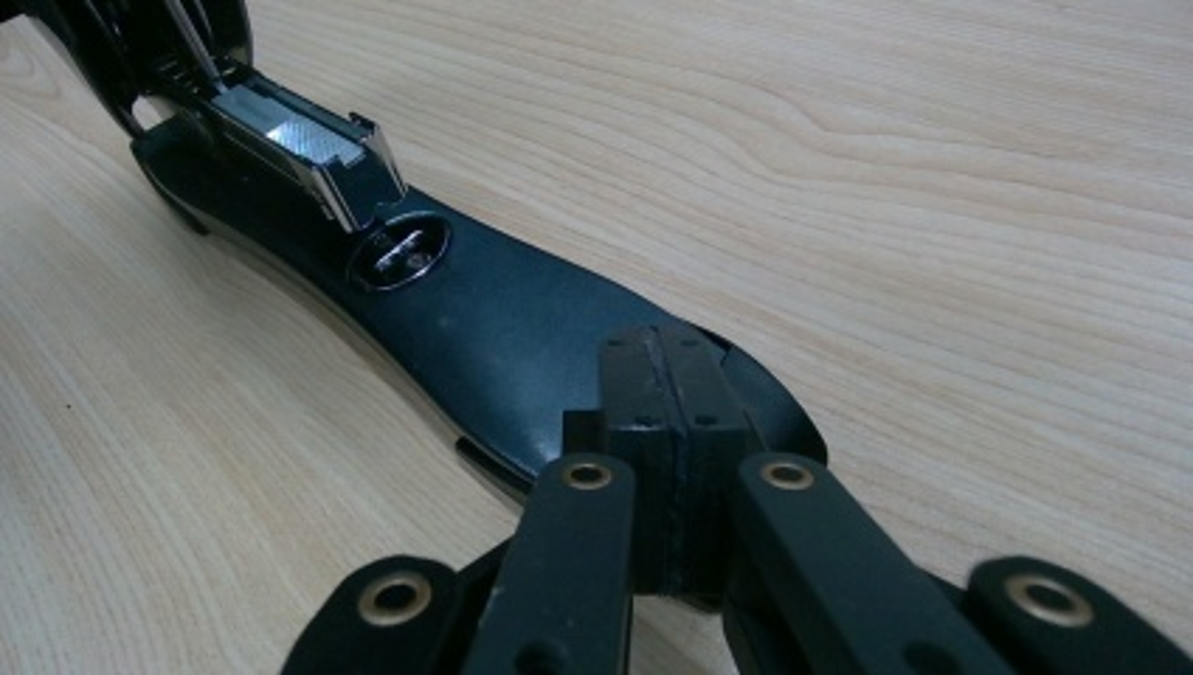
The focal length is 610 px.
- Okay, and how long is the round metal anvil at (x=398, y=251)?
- Approx. 2.7 centimeters.
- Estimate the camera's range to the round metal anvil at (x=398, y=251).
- Approx. 14.9 centimeters.
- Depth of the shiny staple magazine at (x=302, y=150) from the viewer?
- Approx. 13.6 centimeters.
